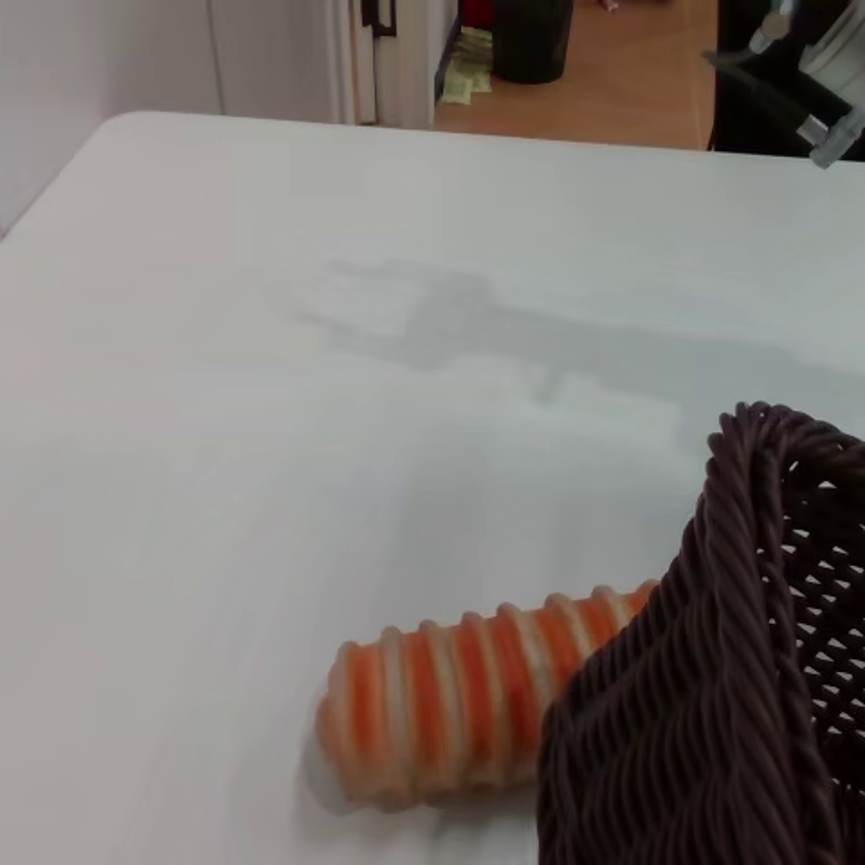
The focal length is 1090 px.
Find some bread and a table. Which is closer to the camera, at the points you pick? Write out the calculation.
Bread: at (431, 705), depth ~ 40.4 cm
Table: at (305, 361), depth ~ 62.8 cm
Comparison: 40.4 < 62.8
Closer: bread
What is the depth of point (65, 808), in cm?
40.8
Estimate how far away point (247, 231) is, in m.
0.737
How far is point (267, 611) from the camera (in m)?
0.485
